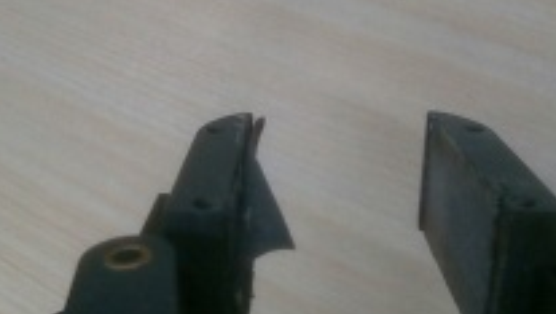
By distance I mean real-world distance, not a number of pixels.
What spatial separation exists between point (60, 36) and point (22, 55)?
0.02m

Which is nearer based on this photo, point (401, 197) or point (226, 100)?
point (401, 197)

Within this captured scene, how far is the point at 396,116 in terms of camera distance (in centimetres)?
16.3

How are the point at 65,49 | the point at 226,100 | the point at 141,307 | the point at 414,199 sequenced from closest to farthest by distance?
the point at 141,307
the point at 414,199
the point at 226,100
the point at 65,49

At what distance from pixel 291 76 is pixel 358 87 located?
0.02 metres

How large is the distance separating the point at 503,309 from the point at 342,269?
0.08 m

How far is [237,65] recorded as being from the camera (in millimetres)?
183

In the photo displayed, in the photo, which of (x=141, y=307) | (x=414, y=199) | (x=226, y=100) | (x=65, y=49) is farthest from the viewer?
(x=65, y=49)

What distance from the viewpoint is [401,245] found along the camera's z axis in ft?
0.50

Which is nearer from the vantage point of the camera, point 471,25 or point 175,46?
point 471,25

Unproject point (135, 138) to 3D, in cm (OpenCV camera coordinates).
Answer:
(-4.5, -0.6, 18.5)

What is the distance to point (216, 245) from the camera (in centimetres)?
7.4

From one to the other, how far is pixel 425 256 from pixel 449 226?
60 millimetres

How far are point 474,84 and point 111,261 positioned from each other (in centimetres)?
12.2

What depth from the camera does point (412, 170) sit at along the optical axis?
15.7 cm

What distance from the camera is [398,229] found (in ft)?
0.50

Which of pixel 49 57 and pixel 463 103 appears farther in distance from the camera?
pixel 49 57

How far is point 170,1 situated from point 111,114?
4.4 cm

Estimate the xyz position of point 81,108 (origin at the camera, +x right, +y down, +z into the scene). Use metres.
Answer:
(-0.065, -0.016, 0.195)

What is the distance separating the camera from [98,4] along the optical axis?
20.8 centimetres

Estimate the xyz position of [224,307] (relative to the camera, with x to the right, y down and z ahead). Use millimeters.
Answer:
(-7, 19, 76)

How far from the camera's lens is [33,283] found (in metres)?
0.18

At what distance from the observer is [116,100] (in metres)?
0.19
